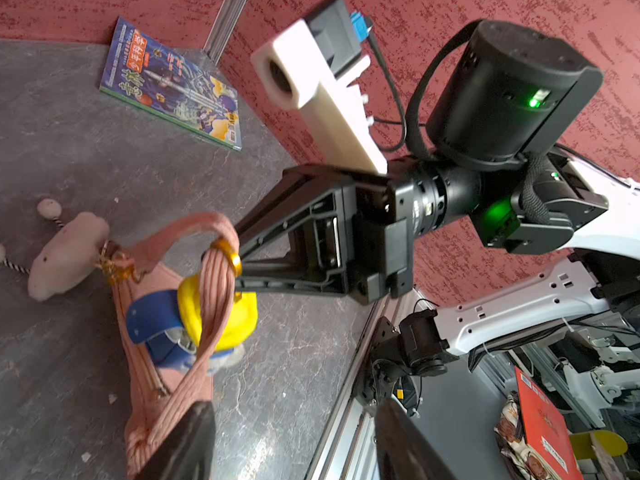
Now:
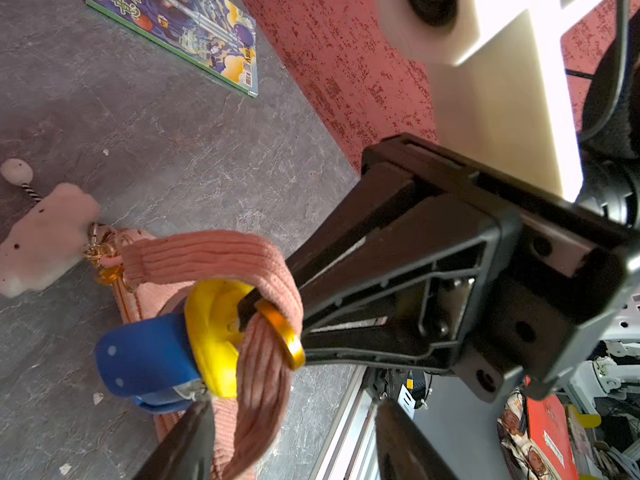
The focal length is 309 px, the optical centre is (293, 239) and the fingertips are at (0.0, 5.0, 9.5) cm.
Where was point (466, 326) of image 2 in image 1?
[343, 254]
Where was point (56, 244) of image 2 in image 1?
[75, 255]
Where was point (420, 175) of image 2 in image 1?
[306, 173]
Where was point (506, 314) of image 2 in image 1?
[363, 240]
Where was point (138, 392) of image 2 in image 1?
[146, 336]
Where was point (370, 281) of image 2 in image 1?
[276, 223]
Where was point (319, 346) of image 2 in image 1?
[255, 275]
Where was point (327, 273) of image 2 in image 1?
[254, 227]
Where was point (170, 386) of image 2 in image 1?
[164, 329]
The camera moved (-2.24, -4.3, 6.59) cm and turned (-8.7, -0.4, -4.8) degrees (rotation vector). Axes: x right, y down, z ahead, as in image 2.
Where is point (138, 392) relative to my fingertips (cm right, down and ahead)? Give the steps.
Same point in image 1: (146, 336)
Lens distortion: small
With the camera's turn undone = (146, 336) rotated by (8.7, 0.4, 4.8) degrees = (148, 274)
Disparity in y = 274 - 392 = -118 px
Pixels from centre = 274 - 239 = 35 px
Depth = (focal length * move down - pixels from centre * move ahead) / disparity = (309 * (-4.3) - 35 * 6.59) / (-118) = (-1328.7 - 230.65) / (-118) = -1559.35 / (-118) = 13.2 cm
Right of the camera ~ -6.7 cm
Down from the camera ~ 6.1 cm
From the fingertips = (right, down, depth) - fingertips = (-6.7, 6.1, 13.2) - (0.0, 5.0, 9.5) = (-6.7, 1.1, 3.7) cm
Between the fingers? no
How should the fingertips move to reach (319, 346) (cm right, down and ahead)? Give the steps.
Same point in image 1: (255, 275)
Lens distortion: small
With the camera's turn undone = (255, 275) rotated by (8.7, 0.4, 4.8) degrees = (256, 225)
Disparity in y = 225 - 346 = -121 px
Pixels from centre = 225 - 239 = -14 px
Depth = (focal length * move down - pixels from centre * move ahead) / disparity = (309 * (-4.3) - (-14) * 6.59) / (-121) = (-1328.7 - (-92.26)) / (-121) = -1236.44 / (-121) = 10.2 cm
Right of the camera ~ 0.9 cm
Down from the camera ~ 3.3 cm
From the fingertips = (right, down, depth) - fingertips = (0.9, 3.3, 10.2) - (0.0, 5.0, 9.5) = (0.9, -1.7, 0.7) cm
Between the fingers? maybe
